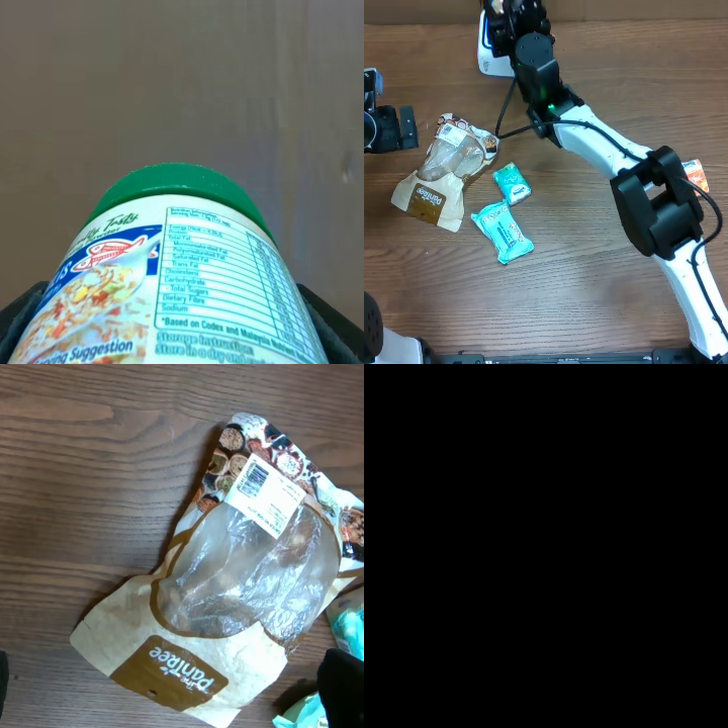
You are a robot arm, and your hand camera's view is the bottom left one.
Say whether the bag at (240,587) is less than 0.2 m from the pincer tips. Yes
